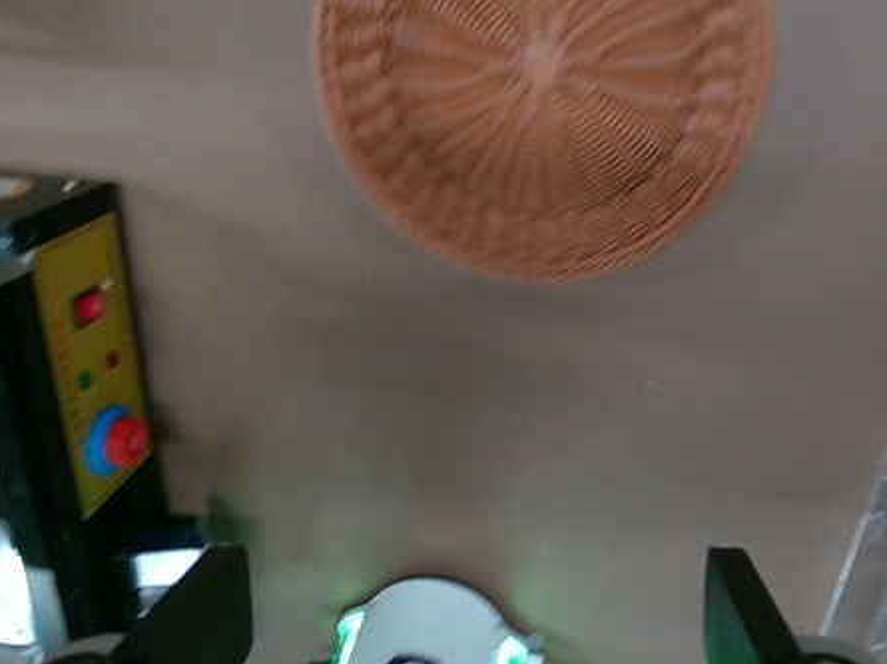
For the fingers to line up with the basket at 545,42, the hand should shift 1.7 centimetres to the right.
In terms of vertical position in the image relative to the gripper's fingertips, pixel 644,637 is further down.
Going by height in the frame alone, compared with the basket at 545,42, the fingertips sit lower.
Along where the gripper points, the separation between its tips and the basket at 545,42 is 40.2 centimetres.
